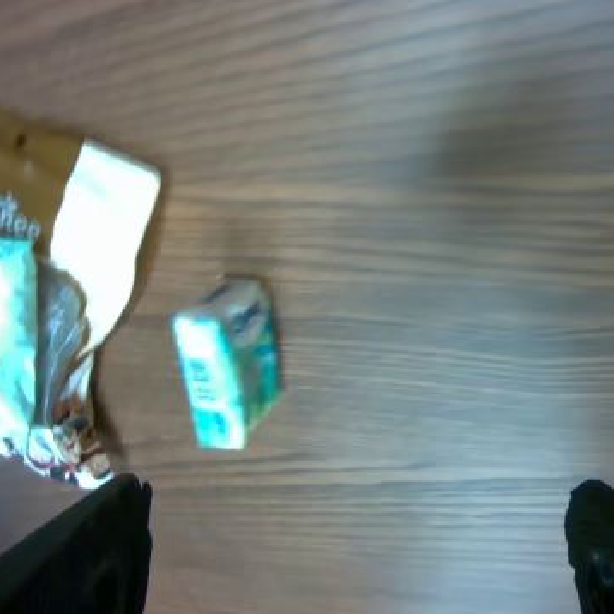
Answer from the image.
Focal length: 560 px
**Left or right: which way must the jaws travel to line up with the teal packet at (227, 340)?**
left

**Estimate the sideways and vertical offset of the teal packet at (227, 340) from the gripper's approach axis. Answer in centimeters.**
left 7.0, then down 5.2

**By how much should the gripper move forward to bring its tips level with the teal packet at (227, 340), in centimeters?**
15.6

